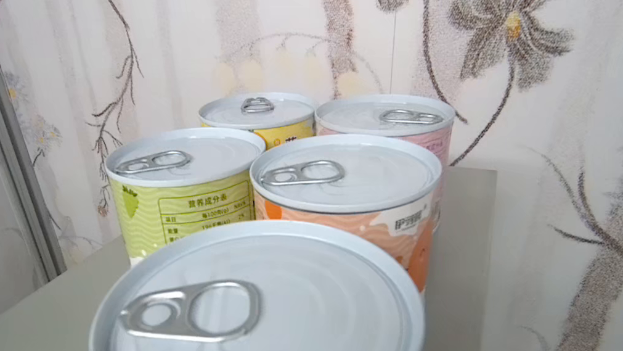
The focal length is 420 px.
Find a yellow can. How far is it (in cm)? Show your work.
Pixel: (276, 115)
Edge pixels: (200, 120), (314, 120)
Span in the image = 314 - 200 = 114 px
Actual span ≈ 6.7 cm
Distance = focal length * actual span / span in the image = 420 * 6.7 / 114 = 24.7 cm
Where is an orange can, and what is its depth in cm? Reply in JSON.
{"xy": [358, 184], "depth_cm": 15.6}
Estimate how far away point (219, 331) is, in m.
0.09
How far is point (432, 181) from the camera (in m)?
0.15
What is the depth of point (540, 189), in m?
0.39
